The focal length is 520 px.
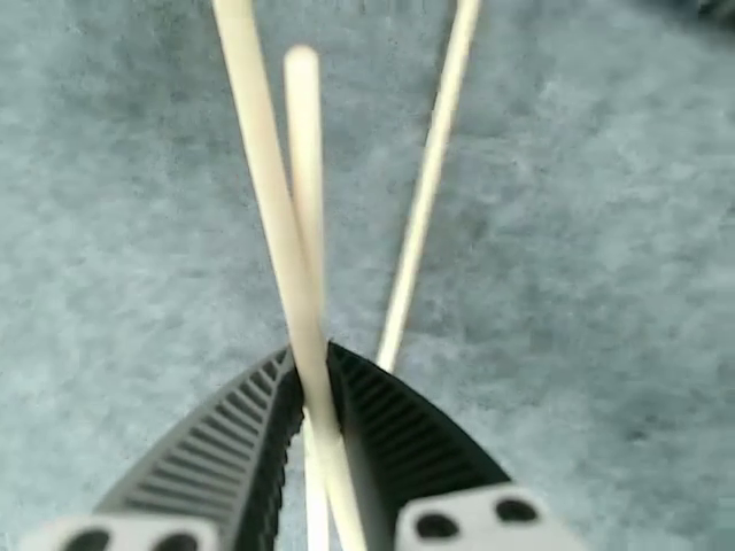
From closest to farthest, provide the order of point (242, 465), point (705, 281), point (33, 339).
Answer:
point (242, 465) < point (705, 281) < point (33, 339)

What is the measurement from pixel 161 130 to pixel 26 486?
0.763 feet

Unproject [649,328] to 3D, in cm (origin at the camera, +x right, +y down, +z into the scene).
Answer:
(10.8, 2.0, 19.7)

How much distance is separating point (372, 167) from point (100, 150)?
0.124 metres

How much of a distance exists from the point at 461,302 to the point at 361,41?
107mm

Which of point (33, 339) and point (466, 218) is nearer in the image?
point (466, 218)

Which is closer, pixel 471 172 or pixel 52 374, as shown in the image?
pixel 471 172

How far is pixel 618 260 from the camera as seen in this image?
19.3 cm

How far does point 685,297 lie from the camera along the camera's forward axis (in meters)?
0.192

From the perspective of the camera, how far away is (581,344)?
0.204 metres

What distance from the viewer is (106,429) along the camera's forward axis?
0.276m

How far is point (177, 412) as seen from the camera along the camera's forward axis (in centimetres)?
26.1

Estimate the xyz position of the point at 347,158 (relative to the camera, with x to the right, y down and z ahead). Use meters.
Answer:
(-0.007, -0.046, 0.206)

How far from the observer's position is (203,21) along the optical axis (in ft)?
0.672

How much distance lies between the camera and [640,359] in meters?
0.201

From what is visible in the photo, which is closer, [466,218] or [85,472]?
[466,218]

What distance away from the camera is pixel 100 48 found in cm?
21.9

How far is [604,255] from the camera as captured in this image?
19.4cm

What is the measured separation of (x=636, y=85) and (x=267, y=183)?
13.5 cm

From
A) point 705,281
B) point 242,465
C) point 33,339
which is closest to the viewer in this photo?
point 242,465

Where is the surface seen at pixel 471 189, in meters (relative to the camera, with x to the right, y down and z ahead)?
(0.041, -0.033, 0.198)

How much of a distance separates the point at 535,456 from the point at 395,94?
159 mm

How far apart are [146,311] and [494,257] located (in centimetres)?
16.4
